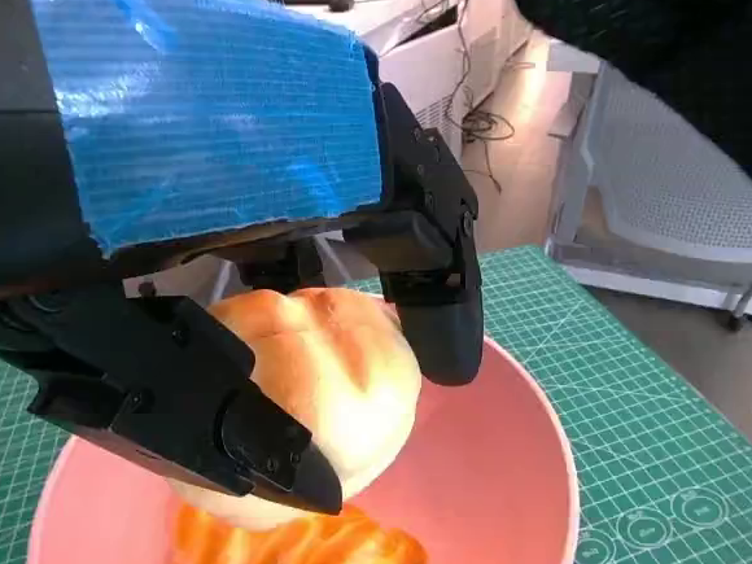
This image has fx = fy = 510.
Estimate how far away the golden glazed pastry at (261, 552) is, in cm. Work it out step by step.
Physical size ≈ 10.1 cm
Edges: (173, 552), (424, 552)
Size in pixels = 424 − 173 = 251 px
Distance from the camera = focal length × physical size / size in pixels = 510 × 10.1 / 251 = 20.5 cm
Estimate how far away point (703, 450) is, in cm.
28.9
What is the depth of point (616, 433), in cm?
30.3
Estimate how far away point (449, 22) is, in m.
1.721
